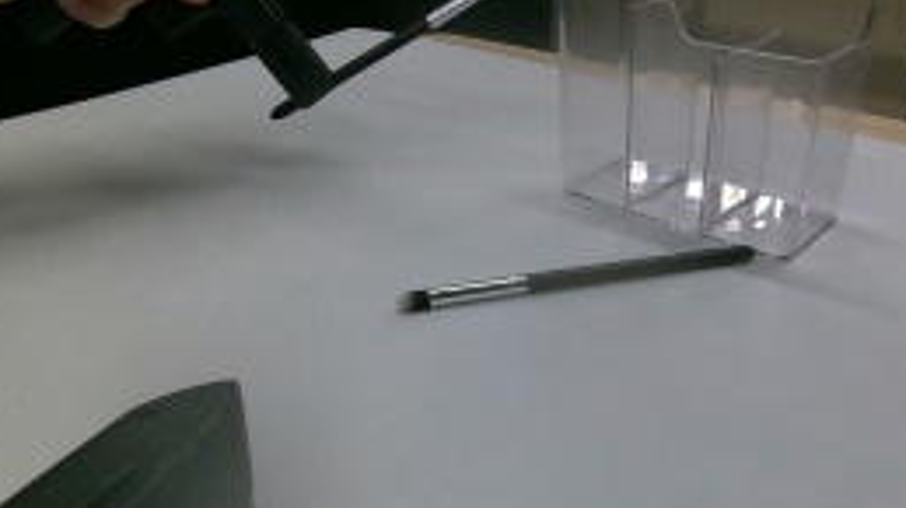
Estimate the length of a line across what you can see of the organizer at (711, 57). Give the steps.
Actual span ≈ 13.0 cm
Edge pixels: (563, 90), (851, 126)
Span in the image = √((851 - 563)² + (126 - 90)²) = 290 px
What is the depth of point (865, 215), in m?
0.365
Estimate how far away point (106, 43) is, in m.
0.815
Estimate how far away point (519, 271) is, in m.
0.332
